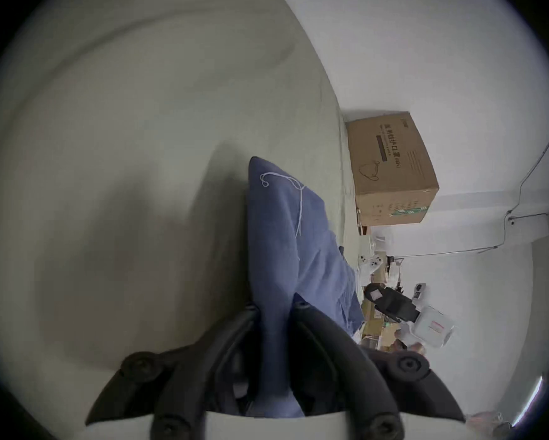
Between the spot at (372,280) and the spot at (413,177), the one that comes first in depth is the spot at (413,177).
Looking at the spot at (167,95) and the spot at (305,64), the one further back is the spot at (305,64).
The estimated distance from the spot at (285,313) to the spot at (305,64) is 50.7 centimeters.
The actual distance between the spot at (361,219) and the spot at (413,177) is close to 50.2 centimeters.
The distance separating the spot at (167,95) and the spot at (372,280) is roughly 194.5 centimeters.
